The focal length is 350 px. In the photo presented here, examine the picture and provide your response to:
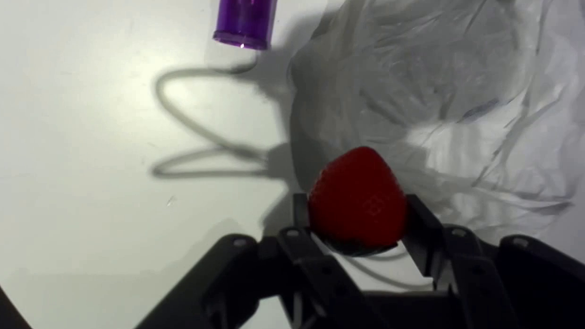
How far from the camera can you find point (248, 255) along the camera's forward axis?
112mm

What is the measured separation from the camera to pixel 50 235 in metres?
0.332

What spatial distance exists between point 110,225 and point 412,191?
1.009ft

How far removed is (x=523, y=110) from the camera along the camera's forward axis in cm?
36.6

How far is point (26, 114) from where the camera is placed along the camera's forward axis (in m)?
0.303

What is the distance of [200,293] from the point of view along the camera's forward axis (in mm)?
92

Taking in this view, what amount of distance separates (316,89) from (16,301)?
0.361m

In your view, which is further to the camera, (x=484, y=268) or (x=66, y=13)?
(x=66, y=13)

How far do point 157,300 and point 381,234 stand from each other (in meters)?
0.306

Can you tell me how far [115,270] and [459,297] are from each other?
13.80 inches

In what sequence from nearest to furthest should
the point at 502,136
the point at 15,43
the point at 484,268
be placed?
the point at 484,268, the point at 15,43, the point at 502,136

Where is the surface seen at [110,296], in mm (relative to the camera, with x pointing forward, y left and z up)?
(355, 187, -136)

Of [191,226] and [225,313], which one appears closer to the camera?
[225,313]

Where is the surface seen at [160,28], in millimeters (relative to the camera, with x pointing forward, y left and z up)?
(304, 115, 119)

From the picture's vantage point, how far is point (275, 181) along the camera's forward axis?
13.97 inches

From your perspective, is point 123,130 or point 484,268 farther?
point 123,130

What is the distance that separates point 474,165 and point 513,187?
0.159ft

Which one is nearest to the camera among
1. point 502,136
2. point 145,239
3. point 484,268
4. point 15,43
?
point 484,268

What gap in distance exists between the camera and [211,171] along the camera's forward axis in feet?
1.120

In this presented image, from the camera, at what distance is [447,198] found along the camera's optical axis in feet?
1.197

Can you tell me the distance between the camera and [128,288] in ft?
1.168

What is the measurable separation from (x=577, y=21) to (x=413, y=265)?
29.8 cm

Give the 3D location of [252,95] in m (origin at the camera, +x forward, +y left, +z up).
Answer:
(0.331, 0.038, 0.066)
